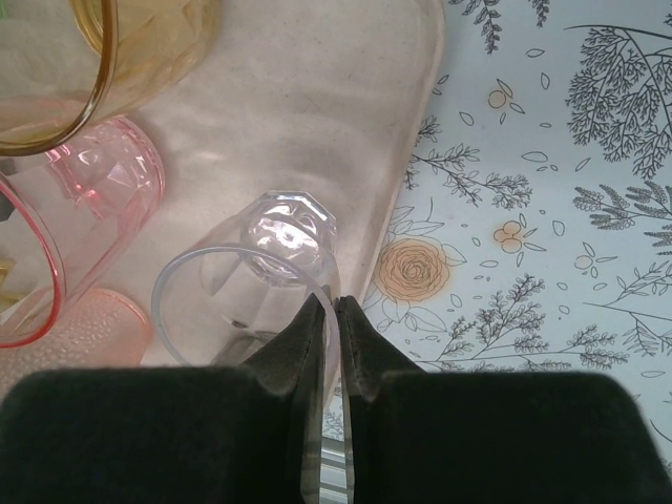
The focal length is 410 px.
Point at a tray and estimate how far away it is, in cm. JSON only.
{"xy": [307, 99], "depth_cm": 18.3}
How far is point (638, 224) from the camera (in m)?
0.19
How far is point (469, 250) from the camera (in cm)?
21.1
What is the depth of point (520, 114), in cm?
17.8
